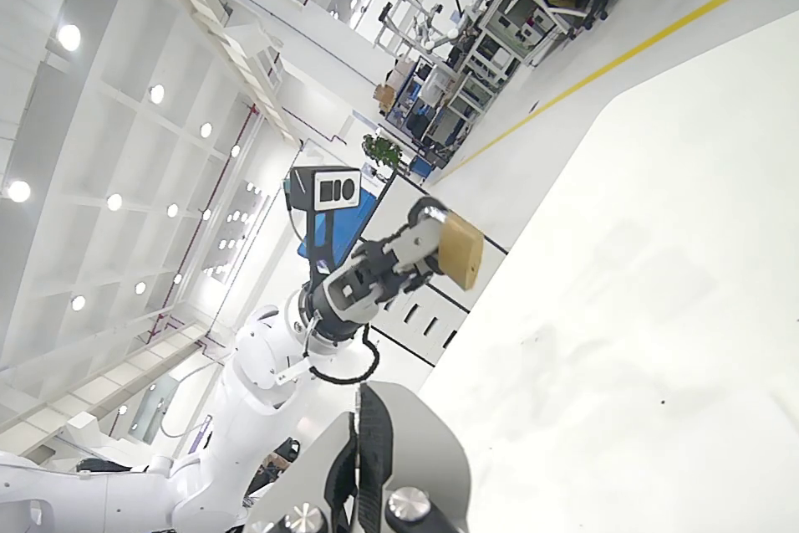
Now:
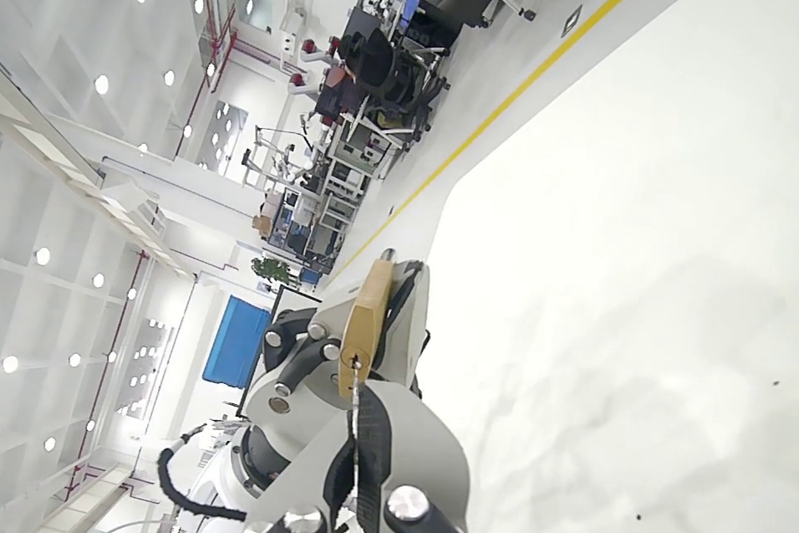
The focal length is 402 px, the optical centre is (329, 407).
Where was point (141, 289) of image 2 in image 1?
[245, 147]
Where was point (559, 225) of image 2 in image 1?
[689, 160]
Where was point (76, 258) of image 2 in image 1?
[188, 102]
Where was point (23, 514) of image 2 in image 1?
[108, 347]
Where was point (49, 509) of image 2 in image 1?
[132, 348]
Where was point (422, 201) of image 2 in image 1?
[574, 102]
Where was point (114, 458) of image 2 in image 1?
[193, 315]
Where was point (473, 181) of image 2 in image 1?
[630, 97]
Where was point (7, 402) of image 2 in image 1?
[106, 240]
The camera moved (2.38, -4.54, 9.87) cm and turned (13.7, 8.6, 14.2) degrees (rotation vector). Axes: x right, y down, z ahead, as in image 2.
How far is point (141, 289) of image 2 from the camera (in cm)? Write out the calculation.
Same point in image 1: (245, 147)
Lens distortion: small
Without the rotation = (245, 147) rotated by (-13.7, -8.6, -14.2) degrees = (145, 290)
Parallax in x = 145 - 141 = 4 px, too small to triangulate
Estimated depth ≈ 578.0 cm
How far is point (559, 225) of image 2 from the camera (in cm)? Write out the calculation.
Same point in image 1: (689, 160)
Lens distortion: too large to triangulate
Estimated depth ≈ 30.9 cm
